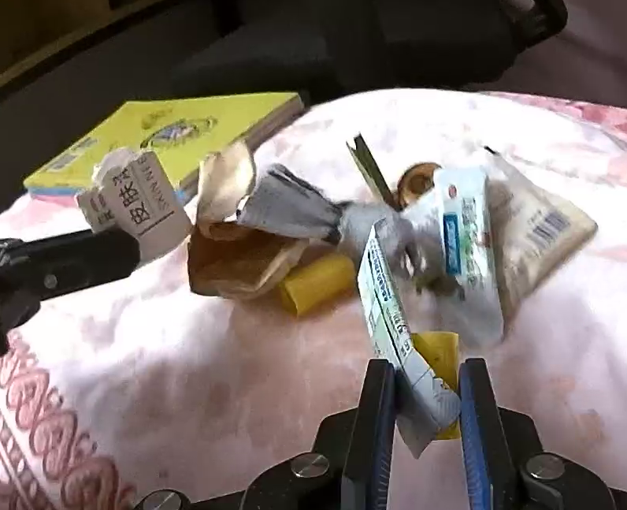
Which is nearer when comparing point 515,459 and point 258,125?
point 515,459

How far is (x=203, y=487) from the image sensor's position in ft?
0.448

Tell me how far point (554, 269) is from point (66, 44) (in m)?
0.760

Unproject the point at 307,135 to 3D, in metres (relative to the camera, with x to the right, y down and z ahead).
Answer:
(-0.005, -0.070, 0.280)

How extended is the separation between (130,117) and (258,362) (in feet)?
1.060

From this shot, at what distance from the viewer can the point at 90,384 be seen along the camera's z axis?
179 mm

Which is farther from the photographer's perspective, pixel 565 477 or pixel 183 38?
pixel 183 38

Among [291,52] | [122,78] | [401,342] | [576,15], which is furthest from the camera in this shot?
[122,78]

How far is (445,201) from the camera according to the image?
195mm

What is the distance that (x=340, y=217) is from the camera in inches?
7.32

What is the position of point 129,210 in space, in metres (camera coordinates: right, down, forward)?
(-0.071, -0.016, 0.175)

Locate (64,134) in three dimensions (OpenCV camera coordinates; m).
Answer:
(-0.471, -0.213, 0.796)

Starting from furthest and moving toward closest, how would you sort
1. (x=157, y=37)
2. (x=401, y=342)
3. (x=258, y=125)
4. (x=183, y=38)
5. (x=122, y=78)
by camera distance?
(x=183, y=38), (x=157, y=37), (x=122, y=78), (x=258, y=125), (x=401, y=342)

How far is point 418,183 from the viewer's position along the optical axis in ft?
0.726

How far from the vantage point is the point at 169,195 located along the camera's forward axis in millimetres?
182

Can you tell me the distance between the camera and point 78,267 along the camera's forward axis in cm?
15.7

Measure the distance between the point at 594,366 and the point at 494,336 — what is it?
0.038 meters

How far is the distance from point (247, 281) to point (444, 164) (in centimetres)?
11.0

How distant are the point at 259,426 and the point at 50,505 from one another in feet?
0.293

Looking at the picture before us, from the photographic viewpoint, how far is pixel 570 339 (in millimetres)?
152

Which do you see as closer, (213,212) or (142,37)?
(213,212)

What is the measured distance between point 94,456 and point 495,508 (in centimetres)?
14.2

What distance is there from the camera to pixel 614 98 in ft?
2.503
